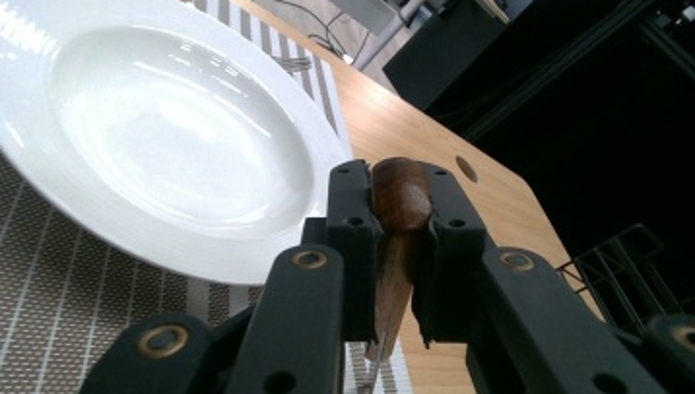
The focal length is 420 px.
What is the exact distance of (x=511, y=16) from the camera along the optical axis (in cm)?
169.4

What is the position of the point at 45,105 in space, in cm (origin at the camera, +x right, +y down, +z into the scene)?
(-12.9, -3.9, 18.3)

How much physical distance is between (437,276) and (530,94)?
171.6 centimetres

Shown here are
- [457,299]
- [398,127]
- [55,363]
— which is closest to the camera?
[457,299]

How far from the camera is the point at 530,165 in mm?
1665

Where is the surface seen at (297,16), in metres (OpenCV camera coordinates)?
(-0.262, -0.965, 2.262)

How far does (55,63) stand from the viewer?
0.202 m

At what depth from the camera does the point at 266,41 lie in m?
0.422

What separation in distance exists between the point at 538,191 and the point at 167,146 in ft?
5.265

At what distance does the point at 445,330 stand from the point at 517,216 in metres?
0.595

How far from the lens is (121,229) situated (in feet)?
0.542

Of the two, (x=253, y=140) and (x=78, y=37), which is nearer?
(x=78, y=37)

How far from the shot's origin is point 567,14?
164.4 cm

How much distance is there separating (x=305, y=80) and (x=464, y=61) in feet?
5.297

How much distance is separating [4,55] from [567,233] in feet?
5.295

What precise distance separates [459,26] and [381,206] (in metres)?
2.080

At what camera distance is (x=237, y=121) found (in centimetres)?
30.0

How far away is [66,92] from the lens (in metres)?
0.209

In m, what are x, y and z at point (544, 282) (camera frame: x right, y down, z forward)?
(0.033, 0.014, 0.069)

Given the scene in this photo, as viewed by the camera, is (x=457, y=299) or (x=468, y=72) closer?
(x=457, y=299)

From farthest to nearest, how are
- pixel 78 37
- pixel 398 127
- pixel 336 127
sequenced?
pixel 398 127 > pixel 336 127 > pixel 78 37

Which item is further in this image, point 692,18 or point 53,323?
point 692,18

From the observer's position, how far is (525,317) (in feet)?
0.200
